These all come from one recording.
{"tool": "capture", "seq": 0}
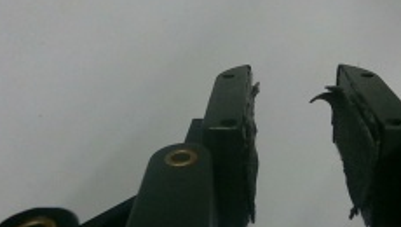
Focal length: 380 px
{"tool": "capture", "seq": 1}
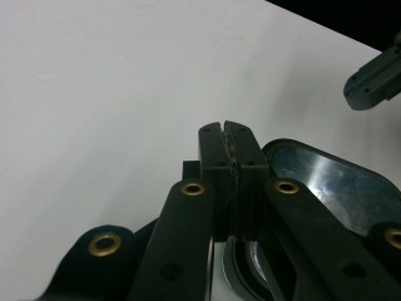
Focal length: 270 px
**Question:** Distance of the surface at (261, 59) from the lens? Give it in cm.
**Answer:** 30.5 centimetres

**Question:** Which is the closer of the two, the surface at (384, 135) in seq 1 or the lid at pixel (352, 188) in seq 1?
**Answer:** the lid at pixel (352, 188) in seq 1

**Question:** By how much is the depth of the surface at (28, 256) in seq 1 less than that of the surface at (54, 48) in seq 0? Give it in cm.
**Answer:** 5.4 centimetres

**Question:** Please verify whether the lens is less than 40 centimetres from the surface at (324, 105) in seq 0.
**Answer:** yes

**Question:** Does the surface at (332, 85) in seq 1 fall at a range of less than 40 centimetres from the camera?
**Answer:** yes

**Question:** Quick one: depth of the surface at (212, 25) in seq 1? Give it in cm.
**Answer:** 32.2 centimetres

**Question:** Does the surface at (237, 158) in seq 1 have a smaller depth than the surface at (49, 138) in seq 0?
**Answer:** yes

